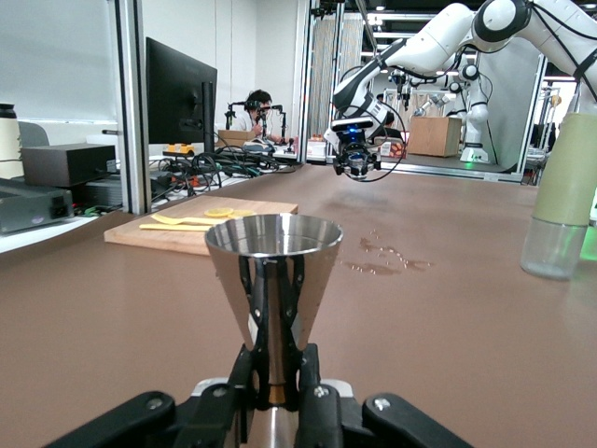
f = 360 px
**Which is farther away in this picture, point column 149, row 427 or point column 230, row 327?**
Point column 230, row 327 is the farther one.

**Along the viewing direction, how far away is point column 340, row 339? Round it.**
About 14 in.

**Say whether point column 41, row 104 sits closer to the lens than point column 9, row 107 does. (yes/no)**
No.

**Is point column 284, row 282 nearer to the camera than point column 42, row 211, or the other way round?**
Should be point column 284, row 282.

